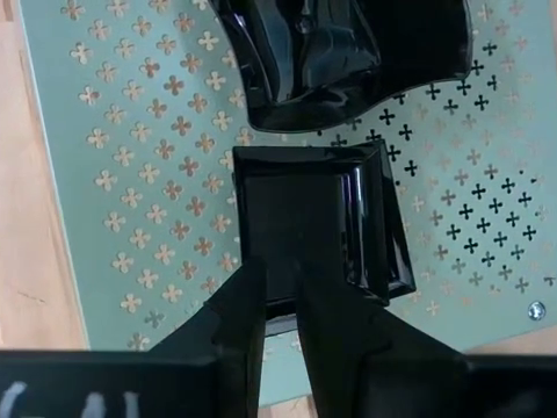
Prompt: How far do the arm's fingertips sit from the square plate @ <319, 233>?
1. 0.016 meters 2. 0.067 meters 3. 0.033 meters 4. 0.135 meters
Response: 3. 0.033 meters

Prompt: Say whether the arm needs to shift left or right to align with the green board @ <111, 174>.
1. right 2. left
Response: 2. left

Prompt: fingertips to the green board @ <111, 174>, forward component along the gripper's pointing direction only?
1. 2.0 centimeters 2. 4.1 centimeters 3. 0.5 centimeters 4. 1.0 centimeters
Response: 2. 4.1 centimeters

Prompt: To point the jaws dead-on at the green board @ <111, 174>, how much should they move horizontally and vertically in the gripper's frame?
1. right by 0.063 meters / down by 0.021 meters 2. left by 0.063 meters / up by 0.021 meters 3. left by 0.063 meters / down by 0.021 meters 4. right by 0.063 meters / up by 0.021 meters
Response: 2. left by 0.063 meters / up by 0.021 meters

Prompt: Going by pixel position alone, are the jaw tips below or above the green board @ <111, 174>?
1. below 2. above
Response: 1. below

